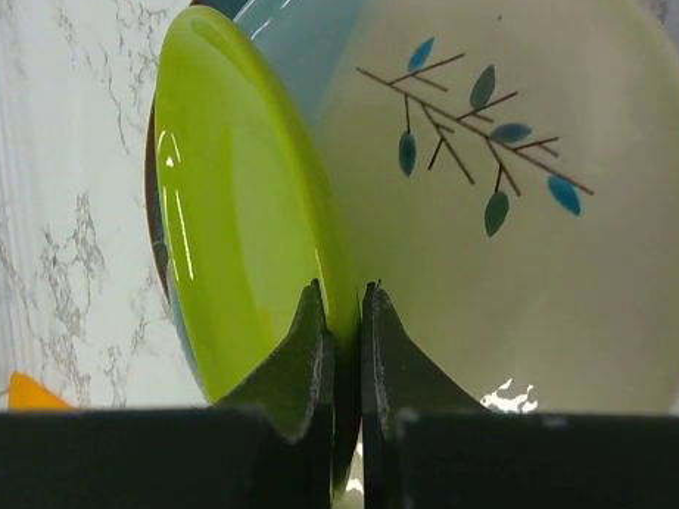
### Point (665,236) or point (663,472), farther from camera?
point (665,236)

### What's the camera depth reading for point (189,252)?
roughly 22.8 cm

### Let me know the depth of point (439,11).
roughly 17.8 cm

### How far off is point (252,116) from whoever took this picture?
roughly 17.6 cm

